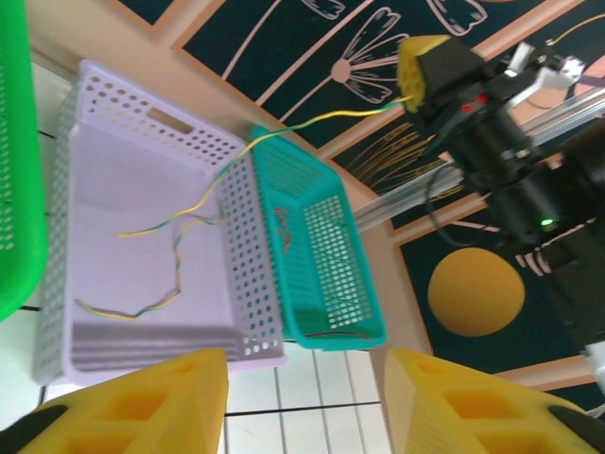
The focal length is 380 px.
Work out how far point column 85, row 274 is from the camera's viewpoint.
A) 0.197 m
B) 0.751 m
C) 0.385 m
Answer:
C)
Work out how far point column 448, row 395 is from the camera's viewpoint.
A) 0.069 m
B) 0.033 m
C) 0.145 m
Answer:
A)
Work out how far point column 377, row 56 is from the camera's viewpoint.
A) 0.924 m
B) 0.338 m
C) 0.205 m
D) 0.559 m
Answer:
D)
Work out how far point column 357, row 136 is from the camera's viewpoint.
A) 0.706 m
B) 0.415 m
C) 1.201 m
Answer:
A)
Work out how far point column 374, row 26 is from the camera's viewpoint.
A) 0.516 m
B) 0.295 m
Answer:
A)
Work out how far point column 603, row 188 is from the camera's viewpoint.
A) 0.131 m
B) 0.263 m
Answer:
B)
